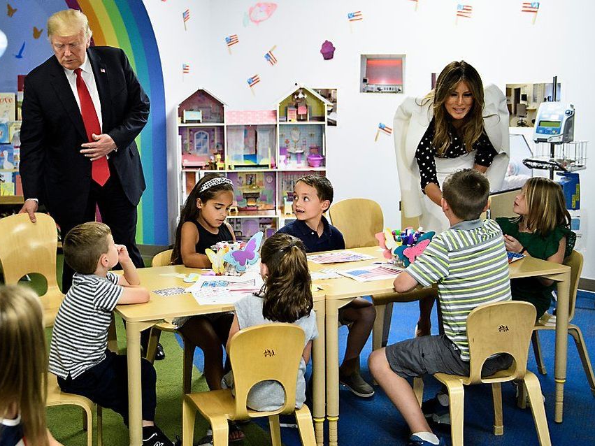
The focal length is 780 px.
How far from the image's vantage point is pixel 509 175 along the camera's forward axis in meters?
5.43

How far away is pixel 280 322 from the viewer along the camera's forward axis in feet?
8.58

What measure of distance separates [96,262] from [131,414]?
532 mm

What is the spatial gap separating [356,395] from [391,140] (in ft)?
10.0

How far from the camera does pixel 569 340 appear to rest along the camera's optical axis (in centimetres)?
454

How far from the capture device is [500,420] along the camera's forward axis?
3.26 meters

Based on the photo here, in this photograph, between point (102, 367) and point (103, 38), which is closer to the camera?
point (102, 367)

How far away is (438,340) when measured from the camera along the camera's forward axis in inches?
116

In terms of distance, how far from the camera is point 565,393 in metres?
3.69

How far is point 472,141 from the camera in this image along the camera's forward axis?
3.92 meters

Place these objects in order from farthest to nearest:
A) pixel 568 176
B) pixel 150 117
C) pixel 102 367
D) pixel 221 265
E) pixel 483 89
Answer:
pixel 150 117 → pixel 568 176 → pixel 483 89 → pixel 221 265 → pixel 102 367

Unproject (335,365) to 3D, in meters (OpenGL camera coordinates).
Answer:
(0.15, -0.54, -2.98)

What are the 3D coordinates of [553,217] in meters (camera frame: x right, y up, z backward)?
(1.16, 0.02, -3.56)

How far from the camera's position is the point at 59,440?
318 cm

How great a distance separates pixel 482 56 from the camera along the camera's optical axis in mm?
5776

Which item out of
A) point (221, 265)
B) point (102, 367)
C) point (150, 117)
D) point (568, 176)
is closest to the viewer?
point (102, 367)

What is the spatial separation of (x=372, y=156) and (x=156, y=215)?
1.91m

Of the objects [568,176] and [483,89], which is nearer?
[483,89]

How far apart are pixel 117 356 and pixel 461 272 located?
1285 mm

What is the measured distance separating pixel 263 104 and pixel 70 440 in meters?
3.88

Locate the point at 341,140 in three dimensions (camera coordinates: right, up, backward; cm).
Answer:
(36, 67, -638)

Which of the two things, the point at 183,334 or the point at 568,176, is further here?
the point at 568,176

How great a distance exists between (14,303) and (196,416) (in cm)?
186
